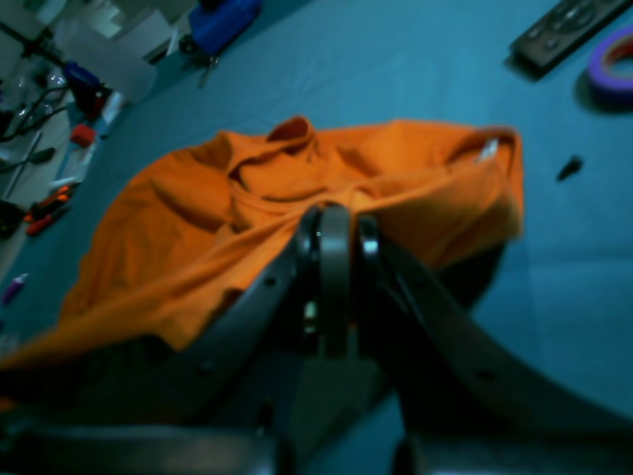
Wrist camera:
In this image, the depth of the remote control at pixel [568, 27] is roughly 24.3 centimetres.
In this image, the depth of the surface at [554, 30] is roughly 24.7 centimetres.
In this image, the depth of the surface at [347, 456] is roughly 24.5 centimetres.
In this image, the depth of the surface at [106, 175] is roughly 63.0 centimetres.
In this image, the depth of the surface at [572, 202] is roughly 21.6 centimetres.
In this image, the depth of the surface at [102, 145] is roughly 67.9 centimetres.
